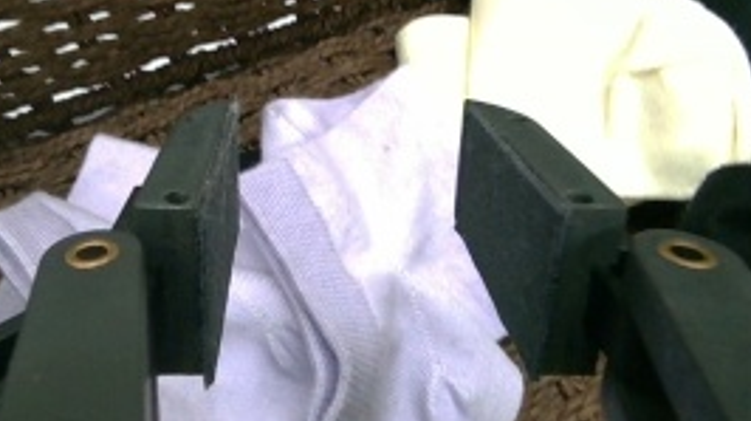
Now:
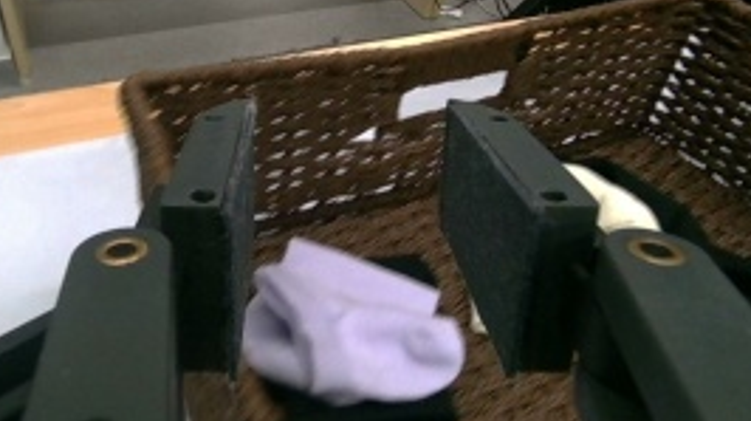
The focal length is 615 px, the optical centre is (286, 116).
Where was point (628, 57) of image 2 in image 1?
out of view
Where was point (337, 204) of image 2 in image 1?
[204, 56]
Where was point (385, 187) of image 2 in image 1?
[281, 20]
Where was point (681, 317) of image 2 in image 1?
on the gripper
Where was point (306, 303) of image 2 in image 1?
hidden
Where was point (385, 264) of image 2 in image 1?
hidden
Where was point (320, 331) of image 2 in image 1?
hidden
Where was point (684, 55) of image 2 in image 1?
out of view
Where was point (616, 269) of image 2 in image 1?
on the gripper
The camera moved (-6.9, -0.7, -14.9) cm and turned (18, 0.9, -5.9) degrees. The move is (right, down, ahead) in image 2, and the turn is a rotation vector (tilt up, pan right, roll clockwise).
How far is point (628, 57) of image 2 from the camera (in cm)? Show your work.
In image 1: out of view, so can't triangulate
Depth by eye ≈ 40.8 cm
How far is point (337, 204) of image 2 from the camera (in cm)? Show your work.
In image 1: (204, 56)
Lens distortion: small
Without the rotation = (204, 56) rotated by (-18, -0.9, 5.9) degrees = (189, 242)
Disparity in x = 189 - 337 = -148 px
Pixels from centre = 189 - 286 = -97 px
Depth = (focal length * move right - pixels from centre * move ahead) / disparity = (615 * (-6.9) - (-97) * (-14.9)) / (-148) = (-4243.5 - 1445.3) / (-148) = -5688.8 / (-148) = 38.4 cm
